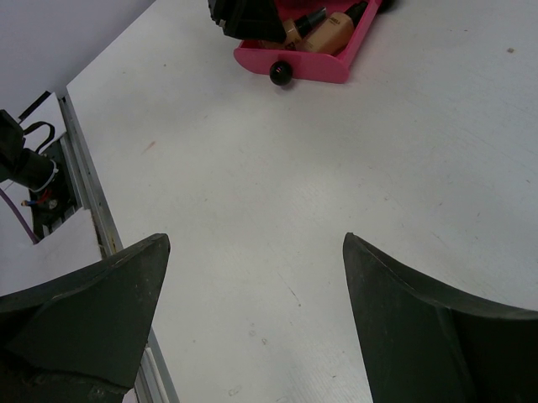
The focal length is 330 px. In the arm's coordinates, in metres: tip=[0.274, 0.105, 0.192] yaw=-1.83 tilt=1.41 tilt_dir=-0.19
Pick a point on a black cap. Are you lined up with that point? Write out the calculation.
Black cap: at (356, 12)
Where the gripper would land if lowered straight down: (342, 315)
Offset right in the image: about 0.065 m
Offset up in the image: about 0.339 m
Image right, in the arm's axes = (cos(yaw), sin(yaw)) = (cos(-1.83), sin(-1.83)) = (-0.256, -0.967)
Image up, in the arm's axes = (-sin(yaw), cos(yaw)) = (0.967, -0.256)
Move = offset right * image right + offset up * image up = 0.065 * (-0.256, -0.967) + 0.339 * (0.967, -0.256) = (0.311, -0.150) m
Target = tip + move = (0.274, 0.105) + (0.311, -0.150) = (0.585, -0.045) m
Length of the move = sqrt(0.311^2 + (-0.150)^2) = 0.345 m
Lined up (within 0.02 m)? 0.345 >= 0.02, so no
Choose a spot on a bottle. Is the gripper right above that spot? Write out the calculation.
Bottle: at (298, 28)
Where the gripper would land if lowered straight down: (342, 315)
Offset right in the image: about -0.007 m
Offset up in the image: about 0.343 m
Image right, in the arm's axes = (cos(yaw), sin(yaw)) = (cos(-1.83), sin(-1.83)) = (-0.256, -0.967)
Image up, in the arm's axes = (-sin(yaw), cos(yaw)) = (0.967, -0.256)
Move = offset right * image right + offset up * image up = -0.007 * (-0.256, -0.967) + 0.343 * (0.967, -0.256) = (0.333, -0.081) m
Target = tip + move = (0.274, 0.105) + (0.333, -0.081) = (0.607, 0.024) m
Length of the move = sqrt(0.333^2 + (-0.081)^2) = 0.343 m
Lined up (within 0.02 m)? 0.343 >= 0.02, so no
